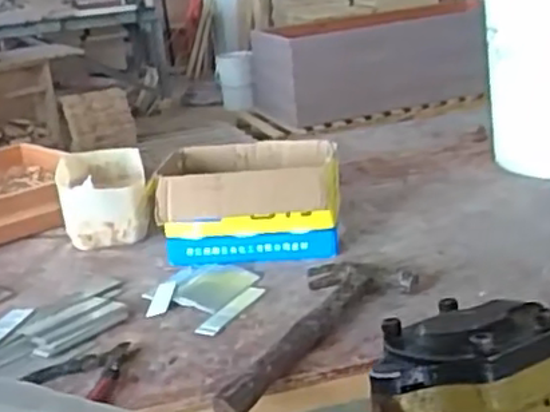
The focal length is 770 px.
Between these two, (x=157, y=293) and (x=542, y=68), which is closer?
(x=157, y=293)

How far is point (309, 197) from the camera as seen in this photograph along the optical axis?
103.1 cm

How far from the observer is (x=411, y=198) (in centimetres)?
128.9

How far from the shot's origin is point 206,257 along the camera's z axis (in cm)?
111.1

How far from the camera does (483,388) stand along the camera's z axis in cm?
27.6

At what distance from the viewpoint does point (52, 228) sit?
1291mm

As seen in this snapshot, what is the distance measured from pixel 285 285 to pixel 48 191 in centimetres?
51.4

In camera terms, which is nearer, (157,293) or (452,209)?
(157,293)

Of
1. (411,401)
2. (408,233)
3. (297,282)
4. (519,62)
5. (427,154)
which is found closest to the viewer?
(411,401)

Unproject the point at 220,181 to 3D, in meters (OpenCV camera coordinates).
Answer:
(-0.075, -0.034, 1.048)

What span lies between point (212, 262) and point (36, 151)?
65.7cm

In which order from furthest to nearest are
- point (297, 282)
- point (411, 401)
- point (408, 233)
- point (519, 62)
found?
point (519, 62) > point (408, 233) > point (297, 282) > point (411, 401)

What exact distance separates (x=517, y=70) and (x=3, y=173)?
1024 mm

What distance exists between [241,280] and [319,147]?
23.1cm

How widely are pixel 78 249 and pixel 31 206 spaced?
155mm

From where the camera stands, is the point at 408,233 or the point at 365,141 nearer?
the point at 408,233

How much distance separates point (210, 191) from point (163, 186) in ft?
0.215

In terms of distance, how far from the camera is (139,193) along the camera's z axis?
46.01 inches

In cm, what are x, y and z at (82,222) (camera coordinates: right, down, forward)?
(-29.7, 2.6, 118.2)

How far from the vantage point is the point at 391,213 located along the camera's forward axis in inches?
48.84

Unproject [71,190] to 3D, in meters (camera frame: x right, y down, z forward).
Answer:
(-0.314, -0.024, 1.182)

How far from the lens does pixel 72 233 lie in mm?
1211

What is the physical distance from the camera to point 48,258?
1.202 m
